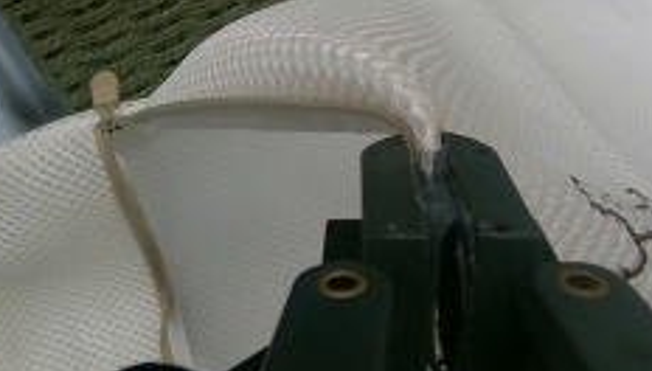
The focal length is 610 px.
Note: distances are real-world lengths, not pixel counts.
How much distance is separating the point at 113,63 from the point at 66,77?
2.3cm

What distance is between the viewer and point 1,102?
1.281 feet

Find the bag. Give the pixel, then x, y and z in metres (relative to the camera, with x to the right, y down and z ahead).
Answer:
[647,96], at (0.168, -0.046, 0.304)

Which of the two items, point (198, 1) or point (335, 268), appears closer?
point (335, 268)

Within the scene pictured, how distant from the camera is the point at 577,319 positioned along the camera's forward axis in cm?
6.5

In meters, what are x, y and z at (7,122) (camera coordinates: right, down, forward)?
(-0.191, -0.039, 0.381)

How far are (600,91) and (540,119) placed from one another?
0.141 ft

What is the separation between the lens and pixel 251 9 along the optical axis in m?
0.33

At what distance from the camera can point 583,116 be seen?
30.1 cm

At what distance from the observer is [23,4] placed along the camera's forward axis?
0.883 feet

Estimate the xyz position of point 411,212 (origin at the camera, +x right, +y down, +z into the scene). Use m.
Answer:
(0.012, 0.004, 0.086)

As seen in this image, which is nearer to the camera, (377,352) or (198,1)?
(377,352)

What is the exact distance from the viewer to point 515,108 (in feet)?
0.97

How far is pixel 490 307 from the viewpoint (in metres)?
0.08

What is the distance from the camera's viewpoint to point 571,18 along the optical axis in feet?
1.09

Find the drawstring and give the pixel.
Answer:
(136, 223)

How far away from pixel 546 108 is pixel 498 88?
0.03m
